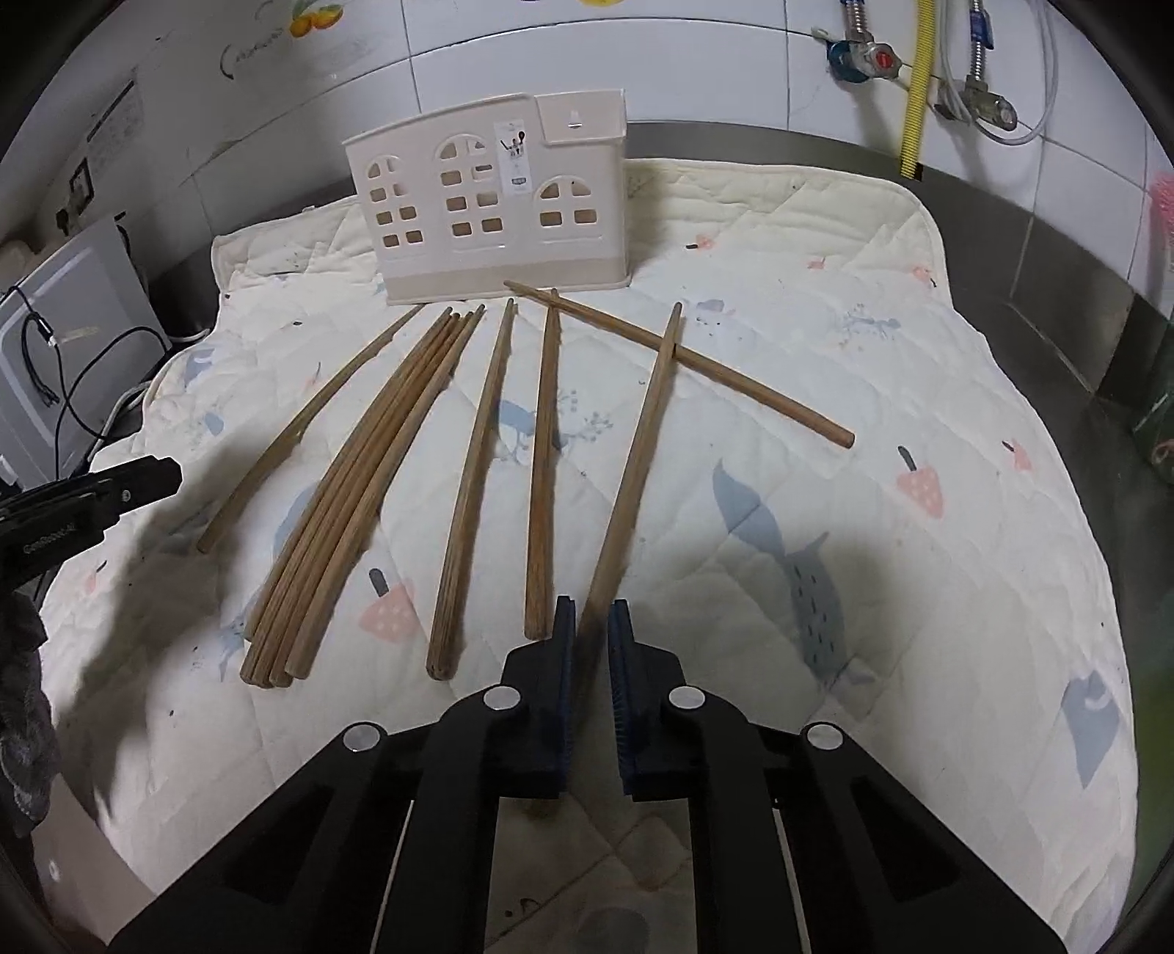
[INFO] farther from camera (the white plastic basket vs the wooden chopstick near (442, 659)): The white plastic basket.
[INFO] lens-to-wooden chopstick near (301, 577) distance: 148 mm.
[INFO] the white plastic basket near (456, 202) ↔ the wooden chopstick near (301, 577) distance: 245 mm.
